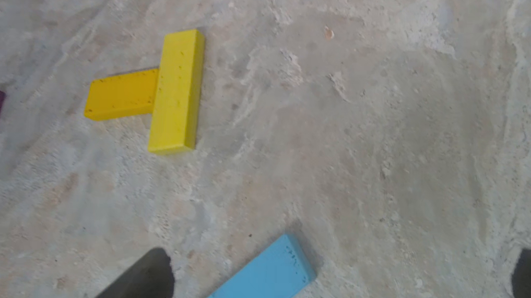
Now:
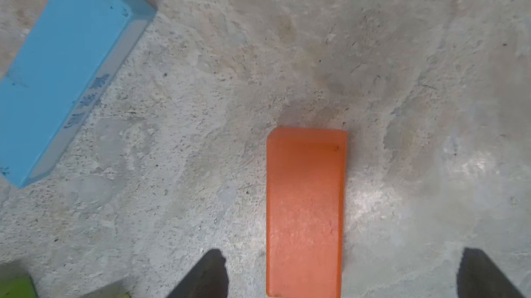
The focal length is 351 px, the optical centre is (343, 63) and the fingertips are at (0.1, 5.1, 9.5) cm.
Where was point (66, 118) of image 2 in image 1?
out of view
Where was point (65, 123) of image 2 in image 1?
out of view
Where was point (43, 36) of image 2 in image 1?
[244, 279]
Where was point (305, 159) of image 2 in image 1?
out of view
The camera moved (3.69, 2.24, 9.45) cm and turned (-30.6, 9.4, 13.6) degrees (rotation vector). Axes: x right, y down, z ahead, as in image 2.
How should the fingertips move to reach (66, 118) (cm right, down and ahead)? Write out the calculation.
Same point in image 1: out of view, so can't triangulate
Estimated depth ≈ 13.7 cm
Right of the camera ≈ -10.8 cm
Down from the camera ≈ 1.9 cm
From the fingertips = (right, down, depth) - fingertips = (-10.8, 1.9, 13.7) - (0.1, 5.1, 9.5) = (-10.9, -3.2, 4.2) cm
Between the fingers? no
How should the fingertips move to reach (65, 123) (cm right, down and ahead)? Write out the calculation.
Same point in image 1: out of view, so can't triangulate
Estimated depth ≈ 13.9 cm
Right of the camera ≈ -11.0 cm
Down from the camera ≈ 2.2 cm
From the fingertips = (right, down, depth) - fingertips = (-11.0, 2.2, 13.9) - (0.1, 5.1, 9.5) = (-11.1, -2.9, 4.4) cm
Between the fingers? no
